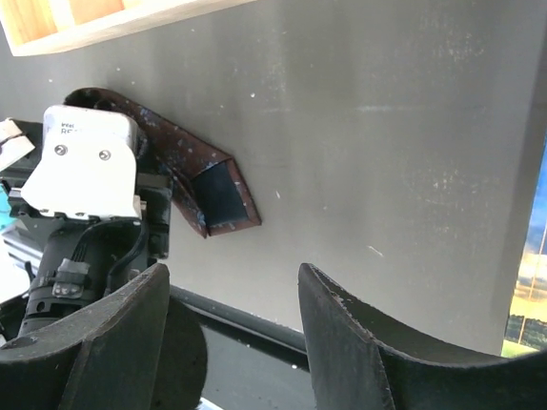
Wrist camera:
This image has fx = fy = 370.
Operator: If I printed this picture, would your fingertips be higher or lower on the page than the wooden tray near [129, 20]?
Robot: lower
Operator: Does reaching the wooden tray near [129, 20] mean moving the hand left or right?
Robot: left
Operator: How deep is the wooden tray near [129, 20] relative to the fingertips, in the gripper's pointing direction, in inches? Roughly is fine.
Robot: 7 in
